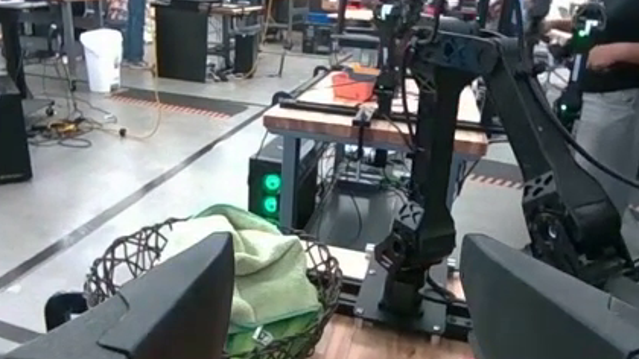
deeper of the spot at pixel (x=446, y=285) and the spot at pixel (x=370, y=102) = spot at pixel (x=370, y=102)
estimated depth of the spot at pixel (x=130, y=262) (feet) = 2
range delta the spot at pixel (x=96, y=107) minus the spot at pixel (x=259, y=192) (feet) = 8
the spot at pixel (x=72, y=266) camera range (feet) = 8
sensor-to-spot at pixel (x=446, y=263) distance (feet) = 3
